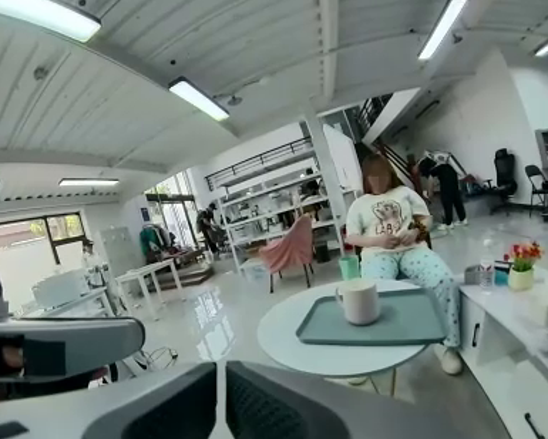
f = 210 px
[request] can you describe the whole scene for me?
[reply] it's a bright, white industrial-style room with a shiny floor, shelves and strip lights on the ceiling. a person in a white top and patterned trousers sits by a round white table that has a tray and a mug on it. there's a gripper at the bottom edge, and a flower pot sits on a white counter to the right.
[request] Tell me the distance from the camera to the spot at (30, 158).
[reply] The camera is separated from the spot at (30, 158) by 1.74 m.
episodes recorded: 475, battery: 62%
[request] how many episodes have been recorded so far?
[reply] 475 episodes have been recorded so far.
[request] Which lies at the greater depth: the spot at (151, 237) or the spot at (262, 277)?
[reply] Given the spot at (151, 237) and the spot at (262, 277), the farther one from the lens is the spot at (151, 237).
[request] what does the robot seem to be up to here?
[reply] it looks like it's handling a tray with a mug on it at a small round table, maybe to serve someone.
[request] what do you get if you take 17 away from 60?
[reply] 60 minus 17 is 43.
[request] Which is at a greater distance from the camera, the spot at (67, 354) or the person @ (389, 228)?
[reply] Comparing the spot at (67, 354) with the person @ (389, 228), the object at greater depth is the person @ (389, 228).
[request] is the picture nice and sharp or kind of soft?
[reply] it's kind of soft and a bit blurry, especially in the background.
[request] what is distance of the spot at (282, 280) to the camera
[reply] In camera coordinates, the spot at (282, 280) has a depth of 3.13 m.
